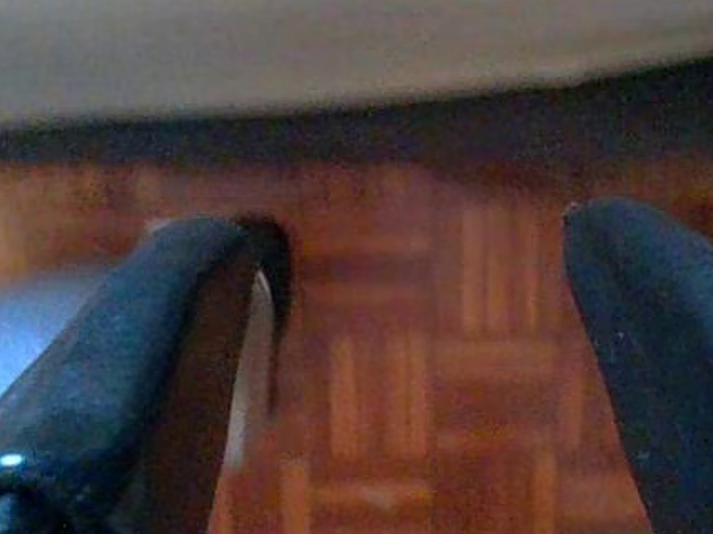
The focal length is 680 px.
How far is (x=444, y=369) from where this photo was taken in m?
0.684

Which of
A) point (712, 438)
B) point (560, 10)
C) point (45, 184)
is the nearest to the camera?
point (712, 438)

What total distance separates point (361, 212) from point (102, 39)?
409 millimetres

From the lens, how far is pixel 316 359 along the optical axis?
0.678 meters

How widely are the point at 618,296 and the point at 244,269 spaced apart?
0.050 meters

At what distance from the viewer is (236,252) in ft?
0.293

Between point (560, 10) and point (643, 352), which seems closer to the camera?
point (643, 352)

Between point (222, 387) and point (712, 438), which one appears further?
point (222, 387)

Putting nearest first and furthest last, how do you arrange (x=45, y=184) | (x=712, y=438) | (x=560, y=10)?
(x=712, y=438)
(x=560, y=10)
(x=45, y=184)

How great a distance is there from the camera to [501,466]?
0.705 metres

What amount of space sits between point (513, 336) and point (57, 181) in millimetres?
463

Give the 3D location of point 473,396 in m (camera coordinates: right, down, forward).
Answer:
(0.123, 0.136, 0.690)

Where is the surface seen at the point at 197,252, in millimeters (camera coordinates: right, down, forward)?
(-18, -2, 80)

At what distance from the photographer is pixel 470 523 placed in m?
0.714

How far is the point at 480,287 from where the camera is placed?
0.669m

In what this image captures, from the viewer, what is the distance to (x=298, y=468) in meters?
0.697

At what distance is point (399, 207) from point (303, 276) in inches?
4.57

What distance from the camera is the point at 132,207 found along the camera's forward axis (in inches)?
25.55

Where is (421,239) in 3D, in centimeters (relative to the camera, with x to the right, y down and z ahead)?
(6.6, -2.7, 65.9)

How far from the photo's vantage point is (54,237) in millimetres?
654

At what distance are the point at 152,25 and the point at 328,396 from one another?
0.490 m

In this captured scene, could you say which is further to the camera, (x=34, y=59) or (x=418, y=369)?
(x=418, y=369)

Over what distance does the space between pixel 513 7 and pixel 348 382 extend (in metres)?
0.486
